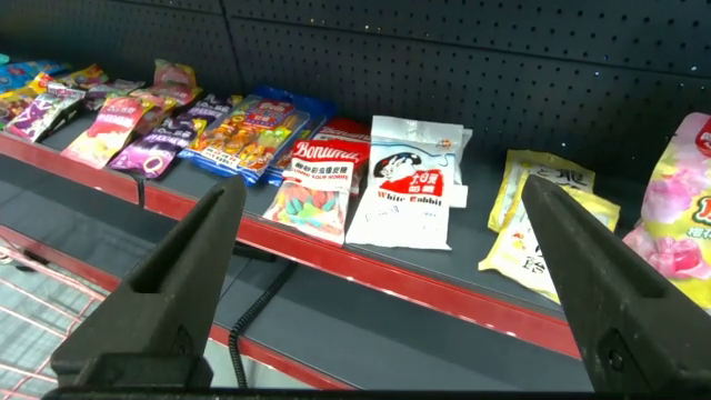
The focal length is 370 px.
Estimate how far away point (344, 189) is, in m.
0.529
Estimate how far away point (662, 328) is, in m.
0.070
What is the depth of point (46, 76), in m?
0.819
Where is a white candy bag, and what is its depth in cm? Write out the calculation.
Location: (401, 220)
Edges: (368, 179), (451, 188)
Apparent span = sqrt((451 - 368)^2 + (188 - 179)^2) = 83 px
Actual span: about 11.8 cm
Depth = focal length * actual span / apparent span = 370 * 11.8 / 83 = 52.6 cm
